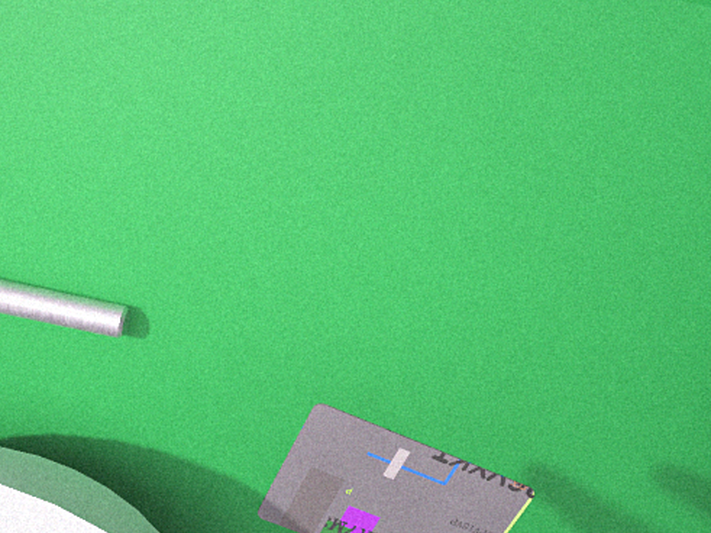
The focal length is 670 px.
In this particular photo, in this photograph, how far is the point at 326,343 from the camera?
0.215 meters

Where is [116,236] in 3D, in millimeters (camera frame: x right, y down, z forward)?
(-73, -9, 200)

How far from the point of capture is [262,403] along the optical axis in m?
0.222

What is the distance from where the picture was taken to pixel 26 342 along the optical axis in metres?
0.211

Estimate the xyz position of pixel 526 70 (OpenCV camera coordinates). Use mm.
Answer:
(46, -53, 187)

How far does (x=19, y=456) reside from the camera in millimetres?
186

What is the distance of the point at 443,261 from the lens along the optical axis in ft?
0.676

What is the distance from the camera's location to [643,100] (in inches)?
7.53

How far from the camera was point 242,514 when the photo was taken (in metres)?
0.238

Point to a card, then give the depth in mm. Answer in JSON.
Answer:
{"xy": [390, 494], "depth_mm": 236}

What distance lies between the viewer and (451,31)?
18.3 cm
